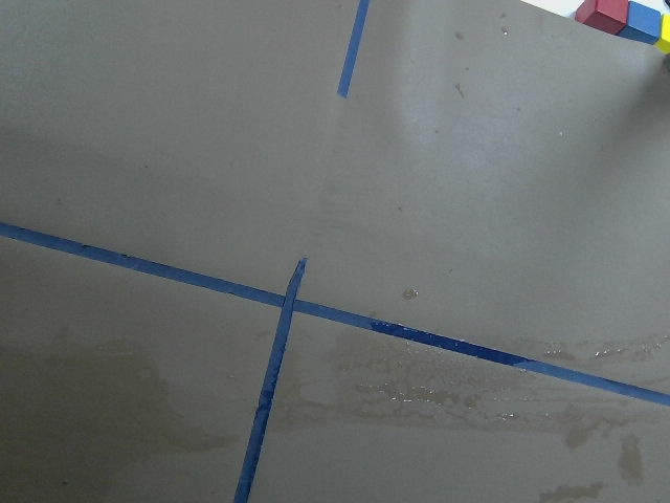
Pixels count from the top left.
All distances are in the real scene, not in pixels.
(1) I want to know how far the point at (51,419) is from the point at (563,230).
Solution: Approx. 46.5 centimetres.
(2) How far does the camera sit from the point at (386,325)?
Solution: Approx. 41.2 centimetres.
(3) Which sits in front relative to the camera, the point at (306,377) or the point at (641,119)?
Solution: The point at (306,377).
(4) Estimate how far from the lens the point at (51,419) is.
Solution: Approx. 34.1 centimetres.
